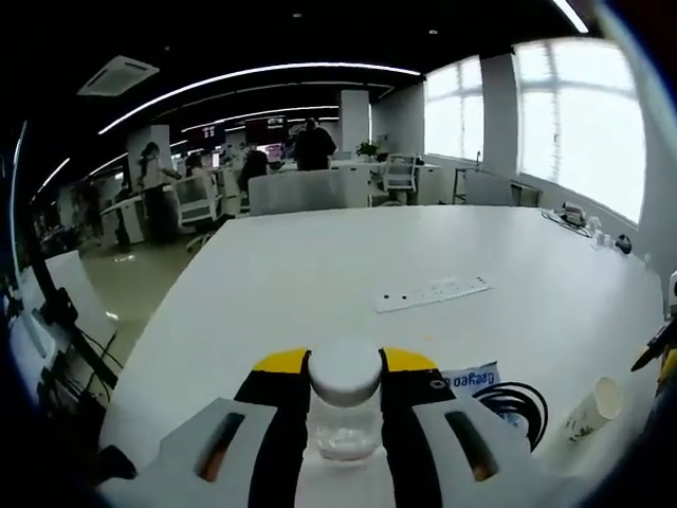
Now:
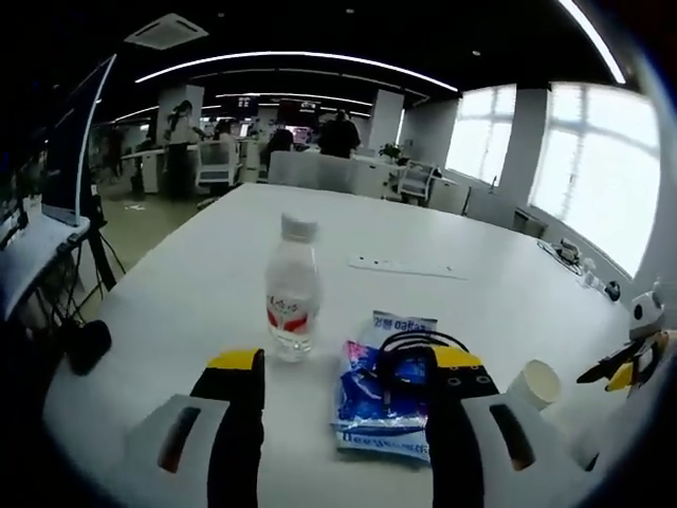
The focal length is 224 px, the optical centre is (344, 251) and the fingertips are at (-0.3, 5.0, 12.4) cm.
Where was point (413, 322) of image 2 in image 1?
[473, 373]
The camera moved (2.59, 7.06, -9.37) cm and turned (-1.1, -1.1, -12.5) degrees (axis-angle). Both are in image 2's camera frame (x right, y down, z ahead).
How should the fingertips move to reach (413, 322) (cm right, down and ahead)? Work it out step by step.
Same point in image 1: (473, 373)
Lens distortion: too large to triangulate
Depth ≈ 30.3 cm
Right of the camera ≈ 9.9 cm
Down from the camera ≈ 10.2 cm
Offset = (right, down, depth) − fingertips = (9.9, 10.2, 30.3) − (-0.3, 5.0, 12.4) = (10.2, 5.2, 17.9) cm
Would closing now pinch that exact spot? no
